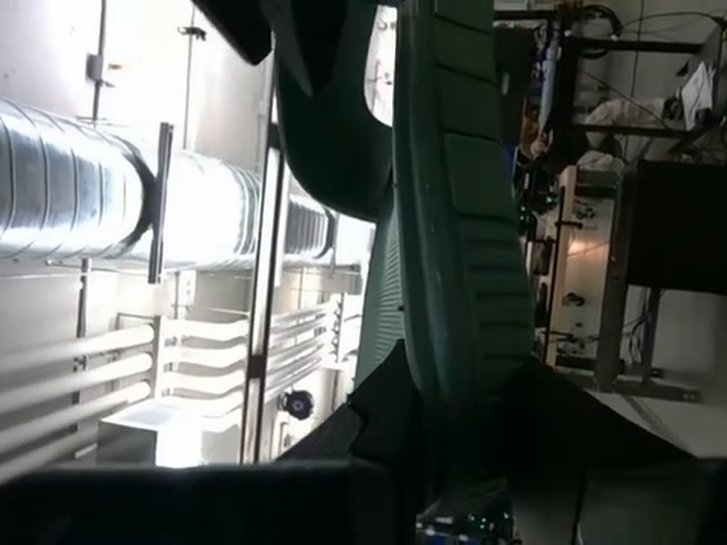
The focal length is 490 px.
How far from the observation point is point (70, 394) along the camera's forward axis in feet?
8.32

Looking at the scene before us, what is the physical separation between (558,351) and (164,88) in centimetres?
263.4

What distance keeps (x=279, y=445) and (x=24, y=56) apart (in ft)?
12.33

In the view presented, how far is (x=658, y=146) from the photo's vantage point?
9.233 feet

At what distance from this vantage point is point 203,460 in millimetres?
3016

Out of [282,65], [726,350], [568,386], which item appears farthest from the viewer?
[726,350]

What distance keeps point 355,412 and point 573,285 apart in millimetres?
3019

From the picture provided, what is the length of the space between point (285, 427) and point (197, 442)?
2.03m

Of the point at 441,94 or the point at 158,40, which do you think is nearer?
the point at 441,94

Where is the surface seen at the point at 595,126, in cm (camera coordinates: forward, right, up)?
(281.9, 139.6, 87.9)

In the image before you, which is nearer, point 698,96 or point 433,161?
point 433,161

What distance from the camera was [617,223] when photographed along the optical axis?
236.3cm

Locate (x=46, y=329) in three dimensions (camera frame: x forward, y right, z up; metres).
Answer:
(2.419, -1.468, -0.265)

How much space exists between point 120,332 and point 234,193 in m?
1.00

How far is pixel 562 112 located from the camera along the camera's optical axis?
278.5cm

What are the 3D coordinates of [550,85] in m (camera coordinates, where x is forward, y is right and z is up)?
(2.672, 1.054, 1.054)

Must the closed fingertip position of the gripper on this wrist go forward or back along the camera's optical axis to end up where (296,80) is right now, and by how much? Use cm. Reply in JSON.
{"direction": "forward", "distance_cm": 5.3}

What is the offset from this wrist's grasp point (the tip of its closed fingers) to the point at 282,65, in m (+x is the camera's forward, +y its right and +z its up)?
(0.050, -0.046, 0.085)

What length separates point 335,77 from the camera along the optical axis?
0.16m

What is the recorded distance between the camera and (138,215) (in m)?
2.31

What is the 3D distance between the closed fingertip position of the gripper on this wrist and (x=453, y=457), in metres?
0.03

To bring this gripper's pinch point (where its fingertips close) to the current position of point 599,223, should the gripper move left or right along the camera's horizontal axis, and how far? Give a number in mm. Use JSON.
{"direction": "right", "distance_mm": 1354}

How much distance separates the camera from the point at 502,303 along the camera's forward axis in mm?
86

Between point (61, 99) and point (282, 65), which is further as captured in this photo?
point (61, 99)

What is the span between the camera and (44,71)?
2283 millimetres

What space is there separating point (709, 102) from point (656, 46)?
1.871ft

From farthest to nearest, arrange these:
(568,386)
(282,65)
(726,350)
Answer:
(726,350)
(282,65)
(568,386)
